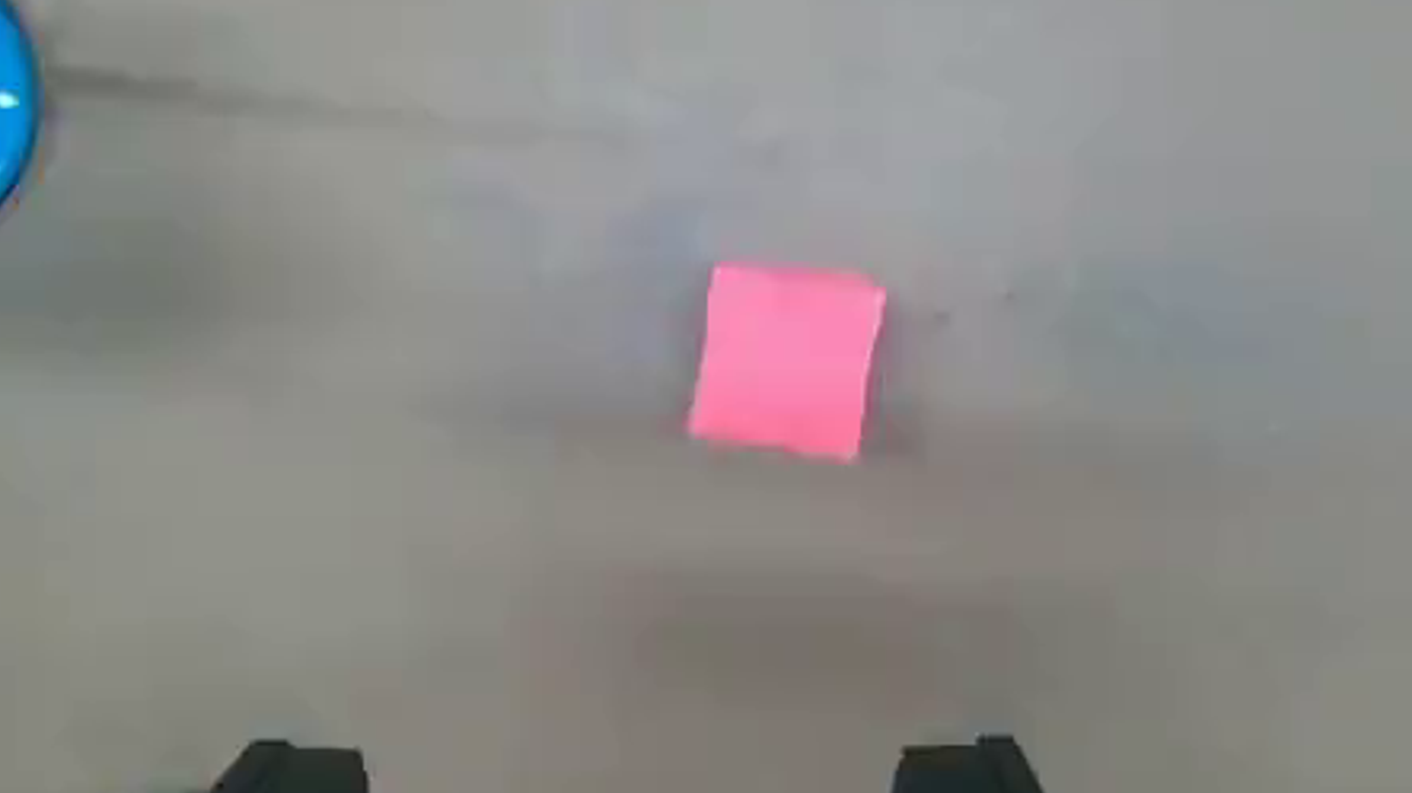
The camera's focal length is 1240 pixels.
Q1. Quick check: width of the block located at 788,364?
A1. 6.0 cm

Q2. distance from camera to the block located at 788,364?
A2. 42.4 cm

